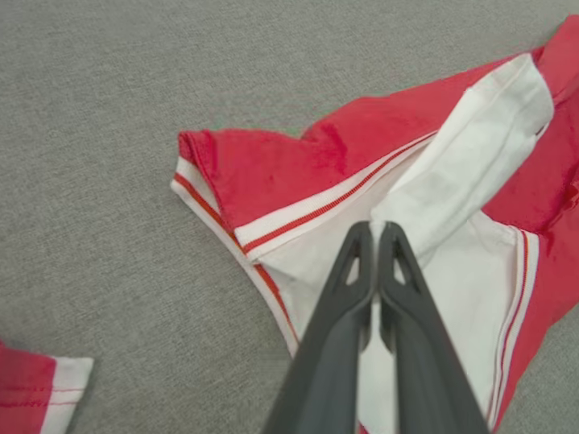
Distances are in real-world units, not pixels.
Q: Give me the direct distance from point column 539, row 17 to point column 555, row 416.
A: That's roughly 15.0 in.
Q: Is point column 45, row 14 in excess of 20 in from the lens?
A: no
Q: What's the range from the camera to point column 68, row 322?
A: Point column 68, row 322 sits about 7.2 in away.
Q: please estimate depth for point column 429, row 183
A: Roughly 4.6 in from the viewpoint.
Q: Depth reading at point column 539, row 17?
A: 14.4 in, roughly.
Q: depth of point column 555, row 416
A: Depth: 7.8 in.
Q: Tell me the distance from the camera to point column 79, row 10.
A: It's about 10.7 in away.
